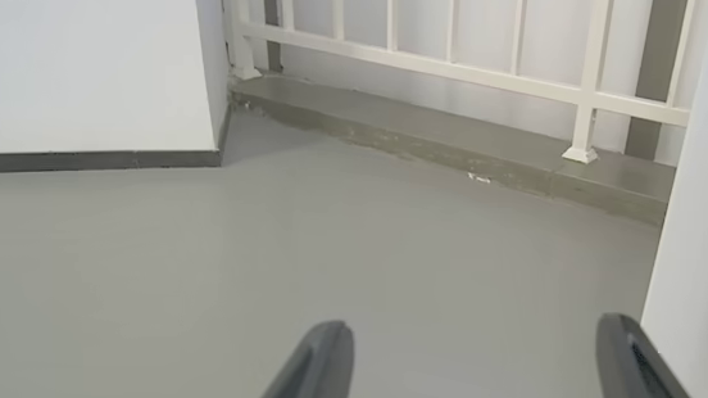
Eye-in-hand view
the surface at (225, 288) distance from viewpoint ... 0.97 m
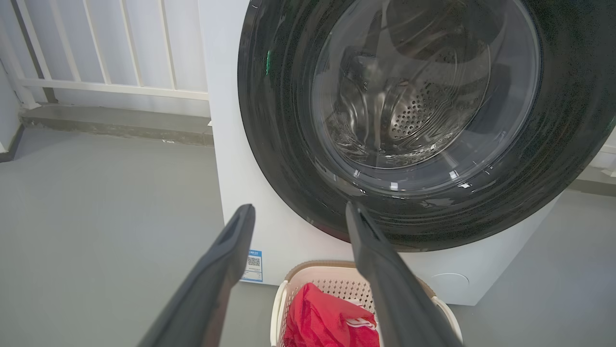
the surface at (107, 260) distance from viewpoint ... 0.51 m
